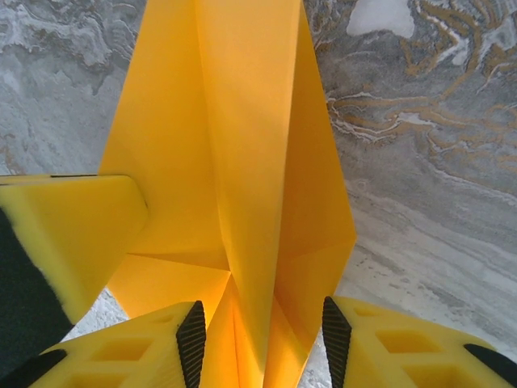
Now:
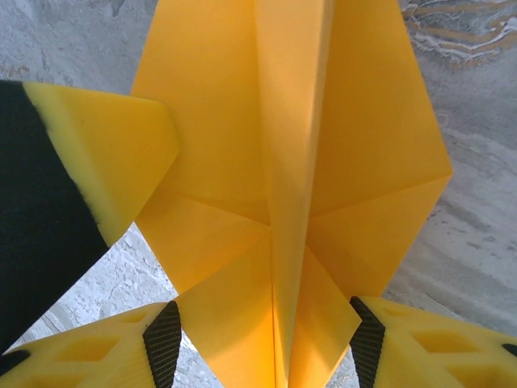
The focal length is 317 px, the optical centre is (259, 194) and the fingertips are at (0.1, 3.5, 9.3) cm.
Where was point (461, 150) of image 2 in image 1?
[377, 210]
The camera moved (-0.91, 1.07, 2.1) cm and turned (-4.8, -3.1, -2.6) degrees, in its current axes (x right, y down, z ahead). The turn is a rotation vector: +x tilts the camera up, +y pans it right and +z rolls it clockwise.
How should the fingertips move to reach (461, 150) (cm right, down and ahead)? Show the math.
Match in image 1: (377, 210)
Lens distortion: small
With the camera's turn undone = (377, 210) rotated by (4.8, 3.1, 2.6) degrees = (396, 189)
Parallax in x = 396 - 461 = -65 px
Pixels from centre = 396 - 259 = 137 px
Depth = (focal length * move right - pixels from centre * move ahead) / parallax = (317 * (-0.91) - 137 * 2.1) / (-65) = (-288.47 - 287.7) / (-65) = -576.17 / (-65) = 8.9 cm
Right of the camera = (x - centre x) * depth / focal length = (461 - 259) * 8.9 / 317 = 5.7 cm
Down from the camera = (y - centre y) * depth / focal length = (150 - 194) * 8.9 / 317 = -1.2 cm
Offset = (right, down, depth) - fingertips = (5.7, -1.2, 8.9) - (0.1, 3.5, 9.3) = (5.6, -4.7, -0.4) cm
Between the fingers? no
